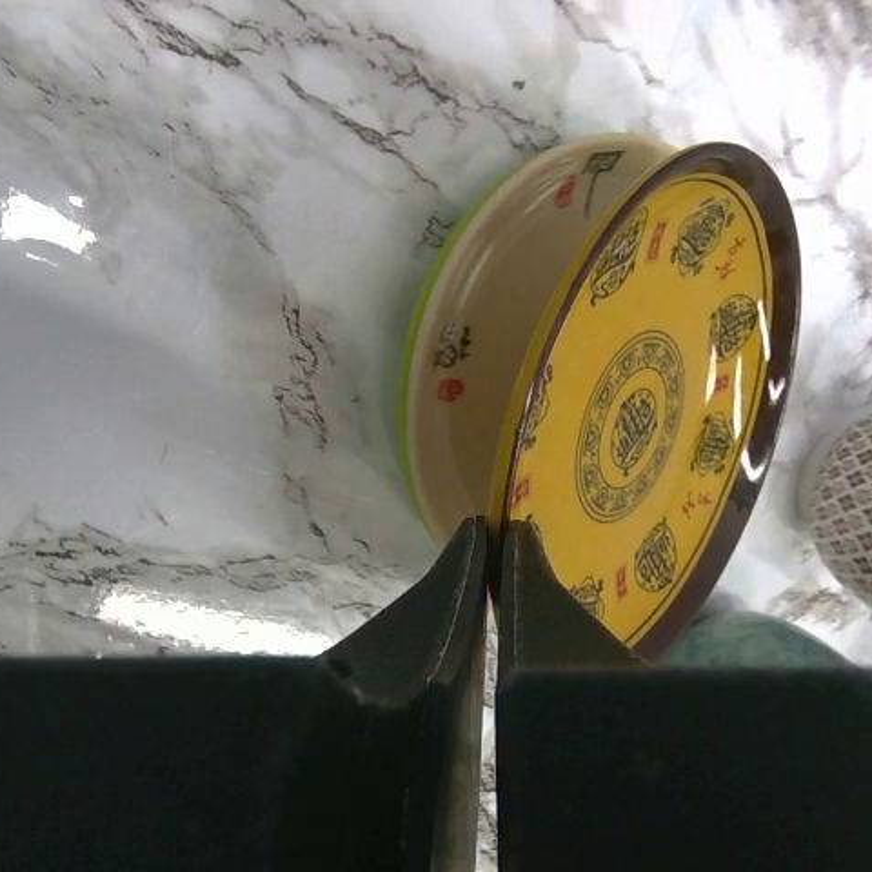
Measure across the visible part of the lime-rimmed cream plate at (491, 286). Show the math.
True size ≈ 11.0 cm
Edges: (408, 482), (591, 137)
Apparent size = sqrt((591 - 408)^2 + (482 - 137)^2) = 391 px
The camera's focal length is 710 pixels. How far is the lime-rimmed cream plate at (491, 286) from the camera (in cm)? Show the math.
Distance = focal length * true size / apparent size = 710 * 11.0 / 391 = 20.0 cm
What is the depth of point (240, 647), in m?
0.20
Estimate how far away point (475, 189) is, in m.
0.21
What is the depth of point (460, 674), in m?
0.08
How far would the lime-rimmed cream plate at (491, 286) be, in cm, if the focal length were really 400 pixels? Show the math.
Distance = focal length * true size / apparent size = 400 * 11.0 / 391 = 11.3 cm
